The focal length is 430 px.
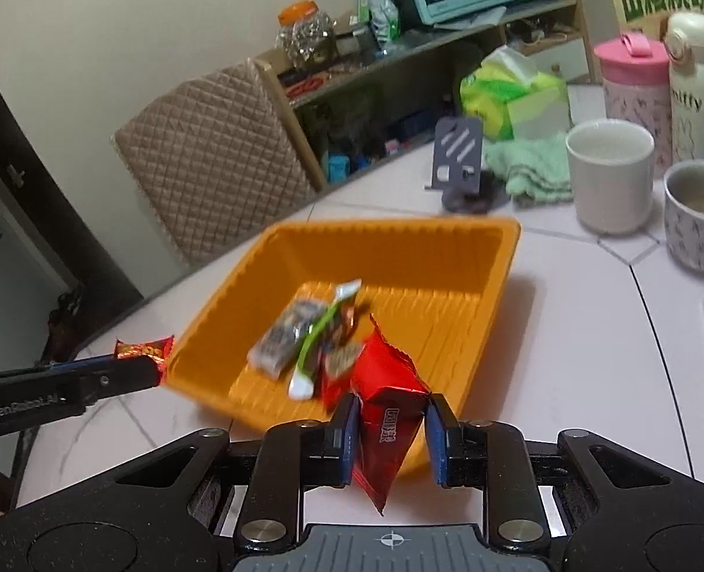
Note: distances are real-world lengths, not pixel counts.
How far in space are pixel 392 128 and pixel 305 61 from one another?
14.61 inches

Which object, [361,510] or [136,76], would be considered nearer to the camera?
[361,510]

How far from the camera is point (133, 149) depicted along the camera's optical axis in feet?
3.415

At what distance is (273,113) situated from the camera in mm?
1086

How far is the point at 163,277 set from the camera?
1.524 m

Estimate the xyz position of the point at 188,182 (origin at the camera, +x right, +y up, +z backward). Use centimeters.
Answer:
(-45.0, 28.3, -112.3)

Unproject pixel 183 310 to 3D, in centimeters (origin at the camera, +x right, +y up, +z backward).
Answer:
(-23.2, -3.2, -57.2)

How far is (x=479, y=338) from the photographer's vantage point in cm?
26.4

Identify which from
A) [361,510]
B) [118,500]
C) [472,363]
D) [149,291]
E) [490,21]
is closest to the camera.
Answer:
[118,500]

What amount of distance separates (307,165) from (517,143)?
0.708 metres

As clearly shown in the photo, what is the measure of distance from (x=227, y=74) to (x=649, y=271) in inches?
41.63

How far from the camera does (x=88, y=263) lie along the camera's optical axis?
9.488 feet

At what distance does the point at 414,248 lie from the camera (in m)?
0.388

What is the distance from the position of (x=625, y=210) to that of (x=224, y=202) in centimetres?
104.6

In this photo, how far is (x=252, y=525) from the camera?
59 mm

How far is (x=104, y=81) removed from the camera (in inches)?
43.05

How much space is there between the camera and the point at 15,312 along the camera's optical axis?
2.205 meters

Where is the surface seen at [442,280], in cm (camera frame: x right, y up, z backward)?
(8.1, 0.5, -39.1)

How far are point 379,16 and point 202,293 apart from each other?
0.972 meters

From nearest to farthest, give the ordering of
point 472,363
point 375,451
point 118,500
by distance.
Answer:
point 118,500 → point 375,451 → point 472,363

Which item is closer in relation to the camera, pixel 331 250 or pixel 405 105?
pixel 331 250

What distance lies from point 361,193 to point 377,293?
8.63 inches

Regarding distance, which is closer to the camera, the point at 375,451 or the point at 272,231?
the point at 375,451
